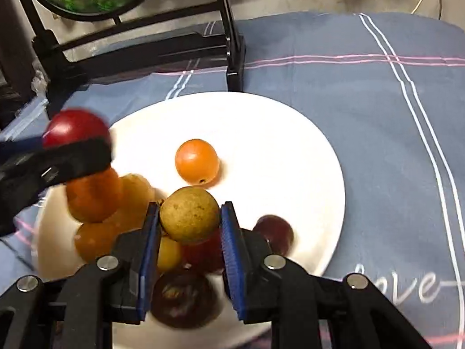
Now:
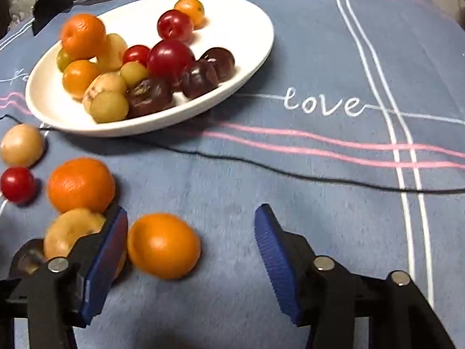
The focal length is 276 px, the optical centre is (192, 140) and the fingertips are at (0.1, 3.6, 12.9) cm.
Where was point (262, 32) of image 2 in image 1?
[328, 177]
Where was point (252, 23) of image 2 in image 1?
[314, 158]
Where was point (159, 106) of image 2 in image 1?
[196, 317]
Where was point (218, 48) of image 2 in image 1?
[272, 217]
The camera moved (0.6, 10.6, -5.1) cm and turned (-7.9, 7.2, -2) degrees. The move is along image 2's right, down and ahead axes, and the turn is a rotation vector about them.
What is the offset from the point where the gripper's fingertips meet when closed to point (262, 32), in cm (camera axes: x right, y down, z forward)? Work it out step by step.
Same point in image 1: (328, 177)
Lens distortion: too large to triangulate
Estimated depth ≈ 23.7 cm
Right of the camera ≈ 6.5 cm
Down from the camera ≈ -10.0 cm
From the fingertips = (right, down, depth) − fingertips = (6.5, -10.0, 23.7) − (0.1, 3.6, 12.9) = (6.4, -13.6, 10.8) cm
If I closed now, would that point be between the fingertips? no
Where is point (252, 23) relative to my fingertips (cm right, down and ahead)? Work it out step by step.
Same point in image 1: (314, 158)
Lens distortion: too large to triangulate
Estimated depth ≈ 25.8 cm
Right of the camera ≈ 6.1 cm
Down from the camera ≈ -11.9 cm
From the fingertips = (right, down, depth) − fingertips = (6.1, -11.9, 25.8) − (0.1, 3.6, 12.9) = (6.0, -15.5, 12.9) cm
If I closed now, would that point be between the fingertips? no
